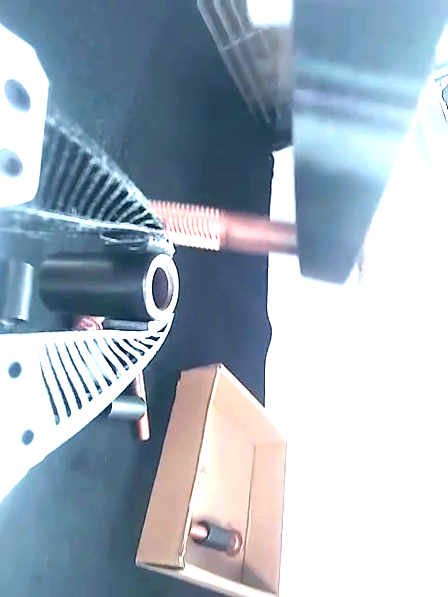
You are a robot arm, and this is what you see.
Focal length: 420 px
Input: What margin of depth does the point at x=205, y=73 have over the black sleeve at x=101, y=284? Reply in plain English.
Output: I'd say 52.7 cm.
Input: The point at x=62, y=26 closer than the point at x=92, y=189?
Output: No.
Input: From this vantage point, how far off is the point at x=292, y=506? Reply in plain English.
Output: Roughly 45.1 cm.
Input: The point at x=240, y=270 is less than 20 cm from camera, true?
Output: No.
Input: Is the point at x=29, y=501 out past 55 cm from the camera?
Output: No.
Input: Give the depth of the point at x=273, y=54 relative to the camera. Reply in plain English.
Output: 69.7 cm from the camera.
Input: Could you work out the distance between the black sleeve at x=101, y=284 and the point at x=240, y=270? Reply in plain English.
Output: Around 46.6 cm, point to point.
